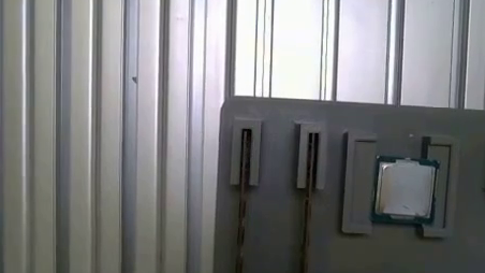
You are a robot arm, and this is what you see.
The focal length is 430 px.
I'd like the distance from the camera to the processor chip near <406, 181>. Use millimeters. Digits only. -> 236
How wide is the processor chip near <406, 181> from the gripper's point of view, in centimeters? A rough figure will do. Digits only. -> 3
